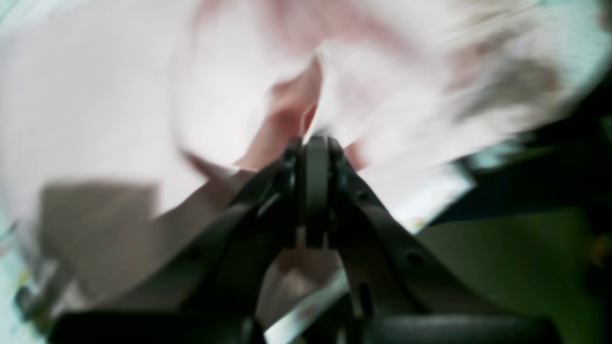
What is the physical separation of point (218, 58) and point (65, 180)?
11.0 centimetres

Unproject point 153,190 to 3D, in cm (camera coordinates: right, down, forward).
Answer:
(-8.7, 0.9, 14.3)

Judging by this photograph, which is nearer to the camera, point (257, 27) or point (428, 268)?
point (428, 268)

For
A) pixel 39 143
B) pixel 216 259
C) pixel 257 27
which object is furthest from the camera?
pixel 257 27

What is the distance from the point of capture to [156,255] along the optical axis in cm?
13.8

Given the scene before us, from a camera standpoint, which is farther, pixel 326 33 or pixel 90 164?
pixel 326 33

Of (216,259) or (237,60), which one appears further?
(237,60)

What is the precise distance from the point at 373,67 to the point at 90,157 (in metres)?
0.182

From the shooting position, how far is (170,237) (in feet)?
0.465

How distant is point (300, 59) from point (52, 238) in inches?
6.80

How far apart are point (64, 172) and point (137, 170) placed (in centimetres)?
3.4

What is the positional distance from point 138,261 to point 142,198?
0.033m

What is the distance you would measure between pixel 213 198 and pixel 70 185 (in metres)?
0.070

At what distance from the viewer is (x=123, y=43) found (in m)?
0.150

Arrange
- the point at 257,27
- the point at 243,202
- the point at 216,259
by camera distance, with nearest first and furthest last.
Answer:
the point at 216,259, the point at 243,202, the point at 257,27

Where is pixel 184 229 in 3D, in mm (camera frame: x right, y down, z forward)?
(-71, 30, 144)

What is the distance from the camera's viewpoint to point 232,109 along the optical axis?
167 mm

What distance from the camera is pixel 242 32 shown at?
17.9 cm

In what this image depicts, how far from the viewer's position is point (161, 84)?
0.154 m

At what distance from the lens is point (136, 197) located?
0.460 feet

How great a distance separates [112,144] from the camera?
5.54 inches

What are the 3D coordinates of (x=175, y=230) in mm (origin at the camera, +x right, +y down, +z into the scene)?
(-75, 31, 143)

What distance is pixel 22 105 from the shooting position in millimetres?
131
